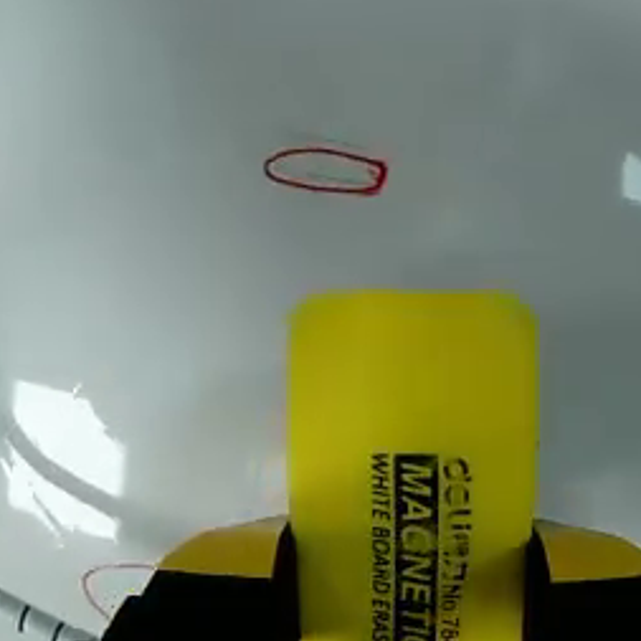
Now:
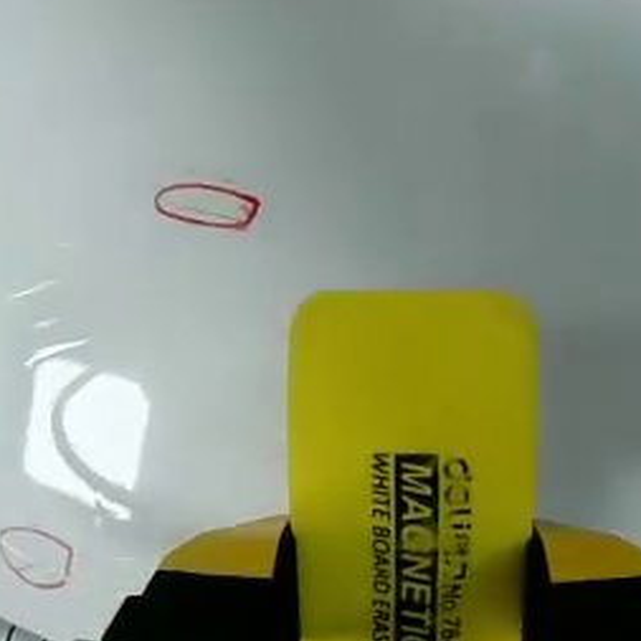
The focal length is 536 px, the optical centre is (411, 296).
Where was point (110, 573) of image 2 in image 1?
hidden
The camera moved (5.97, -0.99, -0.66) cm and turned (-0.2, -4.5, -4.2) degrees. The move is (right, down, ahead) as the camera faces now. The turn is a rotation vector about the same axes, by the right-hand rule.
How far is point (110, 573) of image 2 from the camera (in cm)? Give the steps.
In image 1: hidden, so can't triangulate
Depth by eye ≈ 15.2 cm
